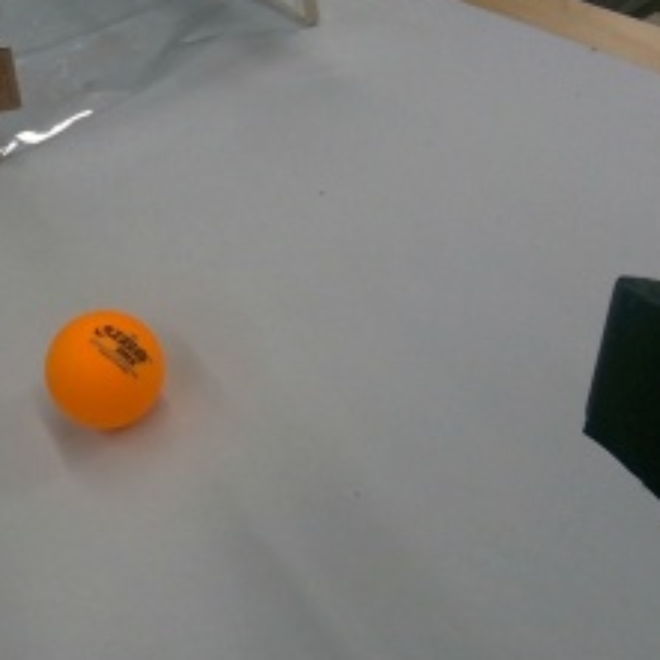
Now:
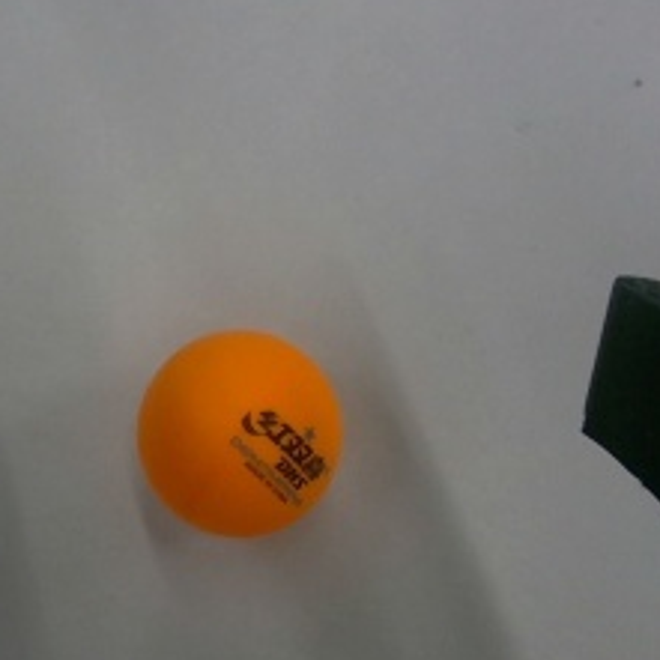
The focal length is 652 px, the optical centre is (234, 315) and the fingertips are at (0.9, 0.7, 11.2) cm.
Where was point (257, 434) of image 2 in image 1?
[104, 336]
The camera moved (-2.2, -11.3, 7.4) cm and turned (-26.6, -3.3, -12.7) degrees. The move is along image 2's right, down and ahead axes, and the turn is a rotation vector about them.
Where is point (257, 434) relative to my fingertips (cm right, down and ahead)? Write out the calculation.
In image 1: (104, 336)
Lens distortion: small
Without the rotation = (104, 336) rotated by (26.6, 3.3, 12.7) degrees = (166, -11)
Shift in y = -11 - 434 = -445 px
Pixels from centre = -11 - 315 = -326 px
Depth = (focal length * move down - pixels from centre * move ahead) / shift = (652 * (-11.3) - (-326) * 7.4) / (-445) = (-7367.6 - (-2412.4)) / (-445) = -4955.2 / (-445) = 11.1 cm
Right of the camera = (x - centre x) * depth / focal length = (257 - 234) * 11.1 / 652 = 0.4 cm
Down from the camera = (y - centre y) * depth / focal length = (434 - 315) * 11.1 / 652 = 2.0 cm
From the fingertips = (right, down, depth) - fingertips = (0.4, 2.0, 11.1) - (0.9, 0.7, 11.2) = (-0.5, 1.3, -0.1) cm
Between the fingers? maybe
